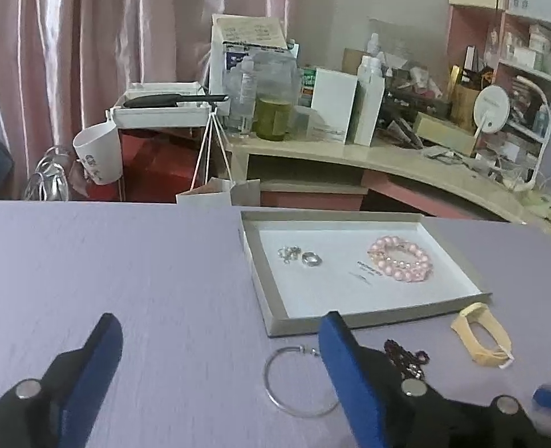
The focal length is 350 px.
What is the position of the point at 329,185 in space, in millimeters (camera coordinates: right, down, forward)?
(142, -98, 900)

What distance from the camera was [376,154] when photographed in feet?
2.985

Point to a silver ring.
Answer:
(310,259)

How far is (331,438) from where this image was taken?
231mm

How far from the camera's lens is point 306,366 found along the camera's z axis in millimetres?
289

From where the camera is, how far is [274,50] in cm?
84.7

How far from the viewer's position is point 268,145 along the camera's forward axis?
793 millimetres

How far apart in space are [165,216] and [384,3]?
1126 mm

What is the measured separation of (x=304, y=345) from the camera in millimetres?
310

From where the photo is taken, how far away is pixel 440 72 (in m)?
1.165

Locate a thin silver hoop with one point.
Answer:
(298, 388)

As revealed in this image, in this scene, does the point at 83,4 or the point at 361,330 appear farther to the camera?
the point at 83,4

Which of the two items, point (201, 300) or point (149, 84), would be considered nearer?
point (201, 300)

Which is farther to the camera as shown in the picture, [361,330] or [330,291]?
[330,291]

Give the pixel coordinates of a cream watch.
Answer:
[483, 342]

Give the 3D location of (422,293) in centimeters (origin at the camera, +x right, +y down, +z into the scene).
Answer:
(18.4, 8.3, 40.2)

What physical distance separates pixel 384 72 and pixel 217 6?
0.567 metres

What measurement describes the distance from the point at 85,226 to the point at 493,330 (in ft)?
1.706

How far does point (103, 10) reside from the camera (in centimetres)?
80.3

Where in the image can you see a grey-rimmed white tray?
(275, 302)

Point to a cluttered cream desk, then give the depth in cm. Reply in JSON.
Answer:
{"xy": [366, 157], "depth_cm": 86.8}

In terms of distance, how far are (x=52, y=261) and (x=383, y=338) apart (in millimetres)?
371
